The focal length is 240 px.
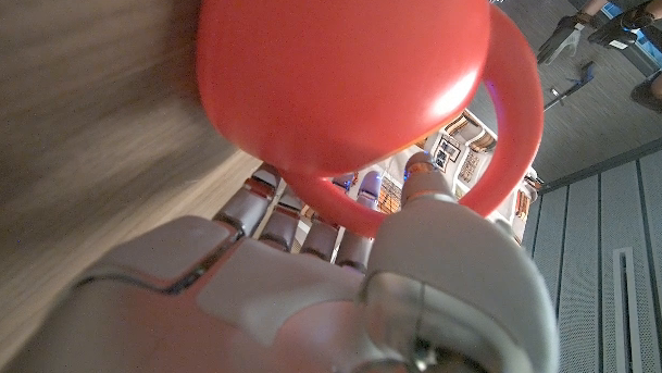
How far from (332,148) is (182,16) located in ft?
0.219

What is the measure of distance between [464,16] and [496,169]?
0.068 metres

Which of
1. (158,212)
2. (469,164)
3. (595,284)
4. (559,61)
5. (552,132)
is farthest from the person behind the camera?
(552,132)

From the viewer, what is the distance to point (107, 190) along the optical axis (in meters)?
0.106

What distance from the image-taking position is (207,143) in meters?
0.148

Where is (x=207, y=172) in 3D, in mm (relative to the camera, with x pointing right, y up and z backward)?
(-87, 9, -172)

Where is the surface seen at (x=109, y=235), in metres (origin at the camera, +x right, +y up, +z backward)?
(-0.116, -0.024, -0.126)

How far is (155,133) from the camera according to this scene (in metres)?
0.110

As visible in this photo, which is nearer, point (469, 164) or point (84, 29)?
point (84, 29)

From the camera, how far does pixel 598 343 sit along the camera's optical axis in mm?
1177

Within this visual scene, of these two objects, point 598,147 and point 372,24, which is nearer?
point 372,24

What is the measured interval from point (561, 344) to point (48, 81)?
2013 millimetres

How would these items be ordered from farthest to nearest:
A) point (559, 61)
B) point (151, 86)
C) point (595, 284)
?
point (559, 61), point (595, 284), point (151, 86)

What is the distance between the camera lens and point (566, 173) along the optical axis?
197.9 centimetres

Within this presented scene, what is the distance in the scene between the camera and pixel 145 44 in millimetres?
82

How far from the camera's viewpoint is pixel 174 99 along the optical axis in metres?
0.106

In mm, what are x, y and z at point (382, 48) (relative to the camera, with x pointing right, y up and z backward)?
(17, 42, -82)

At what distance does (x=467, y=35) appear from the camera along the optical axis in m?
0.087

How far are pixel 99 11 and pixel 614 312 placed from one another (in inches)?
79.03

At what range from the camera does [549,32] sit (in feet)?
5.300

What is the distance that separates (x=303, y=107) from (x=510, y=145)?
0.325 feet

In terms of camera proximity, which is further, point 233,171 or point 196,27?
point 233,171

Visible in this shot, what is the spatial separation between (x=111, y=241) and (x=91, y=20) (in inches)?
4.31
